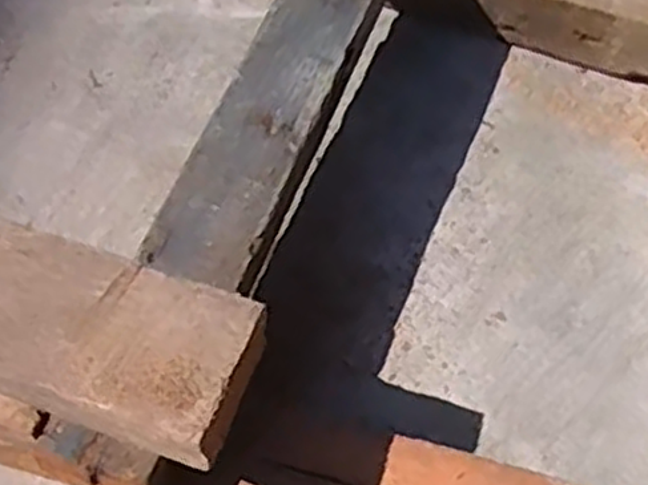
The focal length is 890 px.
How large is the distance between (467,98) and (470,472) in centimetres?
34.7

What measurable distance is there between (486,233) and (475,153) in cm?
7.7

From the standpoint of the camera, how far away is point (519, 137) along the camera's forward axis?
71.4 centimetres

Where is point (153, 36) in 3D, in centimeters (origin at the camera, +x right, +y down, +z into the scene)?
(-13.9, -16.5, 74.6)

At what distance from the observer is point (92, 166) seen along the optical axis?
65.8cm

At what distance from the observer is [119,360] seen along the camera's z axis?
1.358 ft

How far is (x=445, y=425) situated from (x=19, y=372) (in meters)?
0.265

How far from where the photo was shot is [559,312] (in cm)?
61.2

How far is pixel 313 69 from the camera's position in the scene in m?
0.600

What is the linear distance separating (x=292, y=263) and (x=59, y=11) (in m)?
0.313

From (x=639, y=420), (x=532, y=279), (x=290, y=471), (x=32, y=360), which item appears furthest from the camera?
(x=532, y=279)

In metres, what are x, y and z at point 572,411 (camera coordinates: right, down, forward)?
(0.160, 0.109, 0.570)

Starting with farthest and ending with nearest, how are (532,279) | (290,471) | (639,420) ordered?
(532,279)
(639,420)
(290,471)

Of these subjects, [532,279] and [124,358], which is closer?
[124,358]

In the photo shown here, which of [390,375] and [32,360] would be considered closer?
[32,360]

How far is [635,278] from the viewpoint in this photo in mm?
638

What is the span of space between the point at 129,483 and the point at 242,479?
0.067m

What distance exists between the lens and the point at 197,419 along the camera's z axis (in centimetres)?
39.9

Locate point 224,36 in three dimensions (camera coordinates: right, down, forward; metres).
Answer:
(-0.083, -0.168, 0.759)

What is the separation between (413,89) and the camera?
0.737 metres

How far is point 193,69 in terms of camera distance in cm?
73.3

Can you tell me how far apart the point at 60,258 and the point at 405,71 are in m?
0.393
